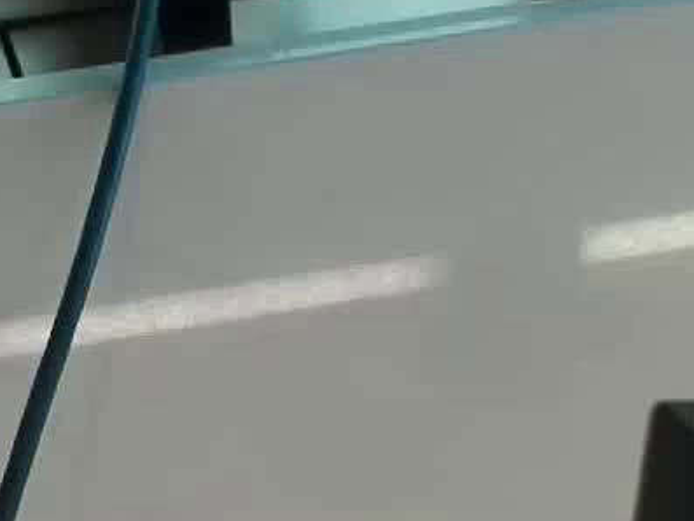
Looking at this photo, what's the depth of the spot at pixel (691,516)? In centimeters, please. Around 16 centimeters.
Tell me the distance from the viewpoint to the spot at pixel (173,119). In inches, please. Around 20 inches.
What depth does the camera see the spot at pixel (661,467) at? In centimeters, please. Around 17 centimeters.
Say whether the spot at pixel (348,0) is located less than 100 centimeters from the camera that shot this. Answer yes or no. Yes.
